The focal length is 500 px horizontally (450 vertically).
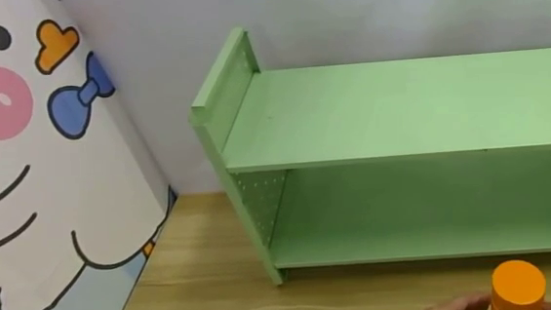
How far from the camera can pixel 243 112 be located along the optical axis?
63.1 centimetres

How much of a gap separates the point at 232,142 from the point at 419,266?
13.66 inches

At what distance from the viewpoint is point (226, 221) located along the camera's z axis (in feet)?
2.929

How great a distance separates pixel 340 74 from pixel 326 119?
11.8 centimetres

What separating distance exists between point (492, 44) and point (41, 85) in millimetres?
573

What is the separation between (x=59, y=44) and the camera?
0.692 meters

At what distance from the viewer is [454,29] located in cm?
63.0

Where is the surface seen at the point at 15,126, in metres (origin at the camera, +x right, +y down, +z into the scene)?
(-0.276, -0.040, 0.633)

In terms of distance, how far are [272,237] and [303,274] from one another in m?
0.076

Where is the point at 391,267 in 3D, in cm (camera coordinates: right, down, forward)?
(16.6, 17.8, 71.8)

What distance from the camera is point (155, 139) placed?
880 mm

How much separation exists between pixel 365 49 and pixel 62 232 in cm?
45.0

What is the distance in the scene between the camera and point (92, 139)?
0.750 meters

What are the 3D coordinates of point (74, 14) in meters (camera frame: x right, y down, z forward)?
(-0.256, -0.208, 0.712)

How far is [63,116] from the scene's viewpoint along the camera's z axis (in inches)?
27.63

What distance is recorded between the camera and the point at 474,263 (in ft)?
2.299

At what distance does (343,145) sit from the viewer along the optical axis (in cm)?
53.9

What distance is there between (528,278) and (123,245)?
0.571 metres
